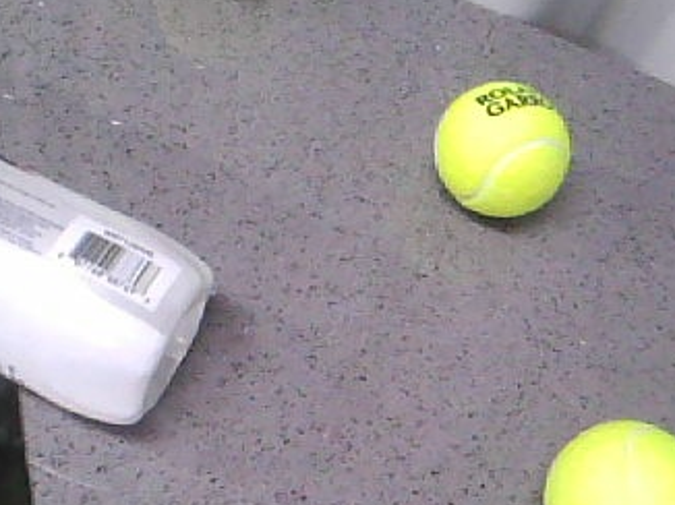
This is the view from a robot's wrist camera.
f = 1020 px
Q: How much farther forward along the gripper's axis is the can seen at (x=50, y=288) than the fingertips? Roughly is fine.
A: 23 centimetres
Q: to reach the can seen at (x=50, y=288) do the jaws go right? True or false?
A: false
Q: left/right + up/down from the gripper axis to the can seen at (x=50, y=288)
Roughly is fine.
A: 11 centimetres to the left, 10 centimetres down
